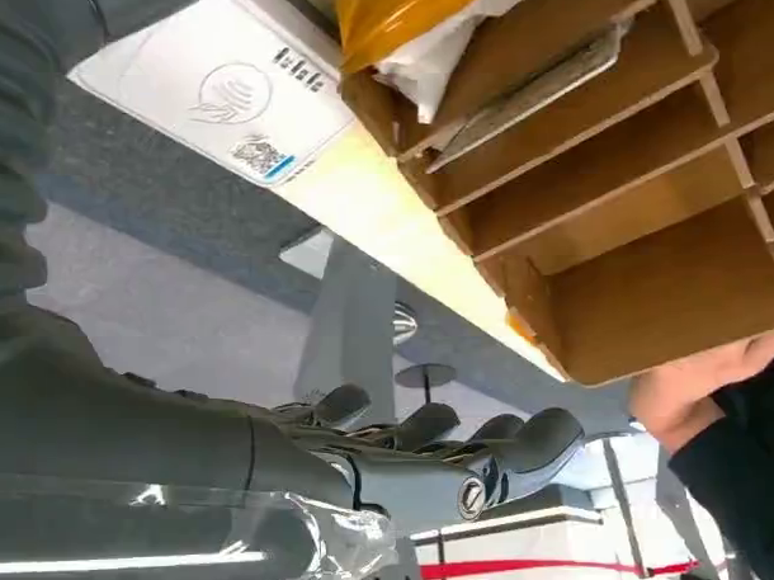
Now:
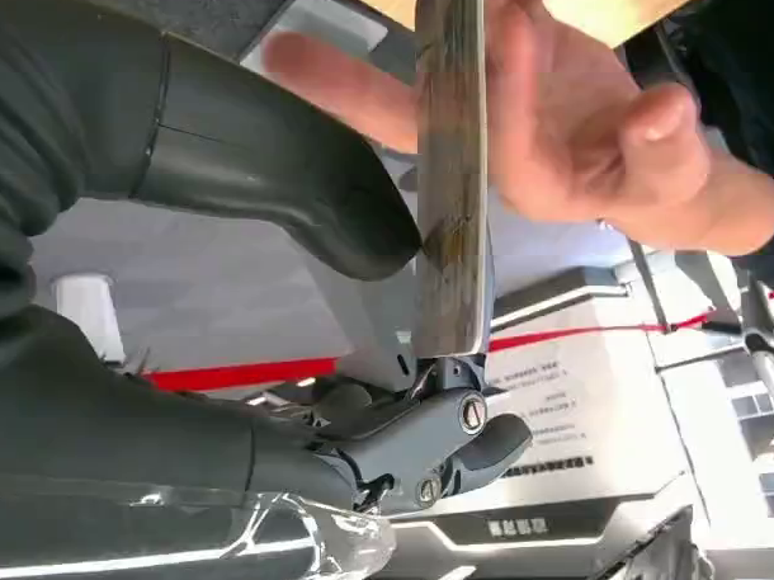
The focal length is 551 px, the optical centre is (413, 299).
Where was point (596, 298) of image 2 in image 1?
[570, 521]
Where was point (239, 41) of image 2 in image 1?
[285, 237]
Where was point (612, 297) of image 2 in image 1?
[586, 522]
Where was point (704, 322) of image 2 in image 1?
[683, 574]
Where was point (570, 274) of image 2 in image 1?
[546, 491]
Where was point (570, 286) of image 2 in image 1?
[545, 504]
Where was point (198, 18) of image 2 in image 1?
[256, 214]
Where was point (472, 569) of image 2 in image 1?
out of view
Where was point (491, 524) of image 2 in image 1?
out of view
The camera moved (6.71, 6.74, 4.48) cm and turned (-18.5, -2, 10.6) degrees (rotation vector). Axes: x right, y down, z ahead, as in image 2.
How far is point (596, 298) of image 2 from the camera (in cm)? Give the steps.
Match in image 1: (570, 521)
Lens distortion: small
Without the rotation = (570, 521) rotated by (18.5, 2, -10.6) degrees = (601, 303)
Parallax in x = 601 - 596 = 5 px, too small to triangulate
Depth by eye ~ 526.1 cm
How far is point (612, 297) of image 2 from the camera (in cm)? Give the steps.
Match in image 1: (586, 522)
Lens distortion: small
Without the rotation = (586, 522) rotated by (18.5, 2, -10.6) degrees = (616, 301)
Parallax in x = 616 - 612 = 4 px, too small to triangulate
Depth by eye ~ 540.8 cm
